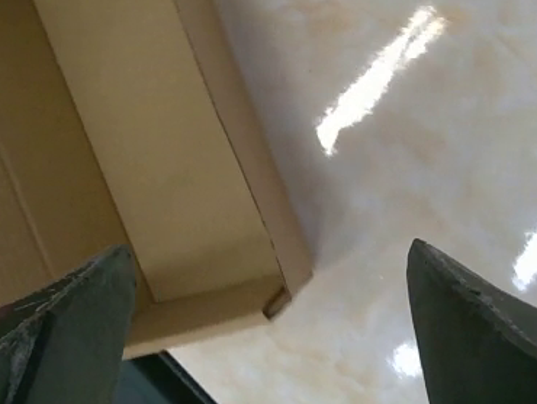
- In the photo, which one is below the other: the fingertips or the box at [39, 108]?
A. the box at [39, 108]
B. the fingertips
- B
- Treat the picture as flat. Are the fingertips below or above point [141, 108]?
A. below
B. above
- A
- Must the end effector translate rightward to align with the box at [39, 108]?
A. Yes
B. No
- B
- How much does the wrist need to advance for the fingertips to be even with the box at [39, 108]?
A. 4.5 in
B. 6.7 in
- A
